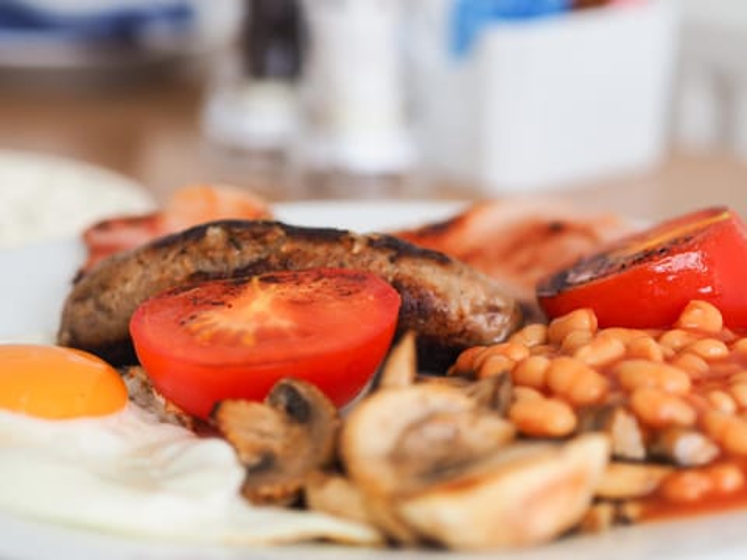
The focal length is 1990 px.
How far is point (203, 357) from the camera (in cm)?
42.1
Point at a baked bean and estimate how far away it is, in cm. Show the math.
Location: (651, 377)
Edge pixels: (613, 369), (690, 383)
Apparent span = √((690 − 613)² + (383 − 369)²) = 78 px
Real span ≈ 1.6 cm
Depth = focal length × real span / apparent span = 1990 × 1.6 / 78 = 40.8 cm
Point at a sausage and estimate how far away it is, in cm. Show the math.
Location: (276, 248)
Edge pixels: (77, 279), (515, 304)
Apparent span = √((515 − 77)² + (304 − 279)²) = 439 px
Real span ≈ 10.3 cm
Depth = focal length × real span / apparent span = 1990 × 10.3 / 439 = 46.7 cm
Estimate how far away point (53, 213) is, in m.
0.712
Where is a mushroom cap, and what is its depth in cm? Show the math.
Location: (280, 439)
Edge pixels: (243, 493), (315, 386)
Apparent span = √((315 − 243)² + (493 − 386)²) = 129 px
Real span ≈ 2.6 cm
Depth = focal length × real span / apparent span = 1990 × 2.6 / 129 = 40.1 cm
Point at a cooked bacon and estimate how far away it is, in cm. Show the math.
Location: (520, 238)
Edge pixels: (402, 238), (632, 229)
Apparent span = √((632 − 402)² + (238 − 229)²) = 230 px
Real span ≈ 6.4 cm
Depth = focal length × real span / apparent span = 1990 × 6.4 / 230 = 55.4 cm
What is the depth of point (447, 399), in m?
0.401
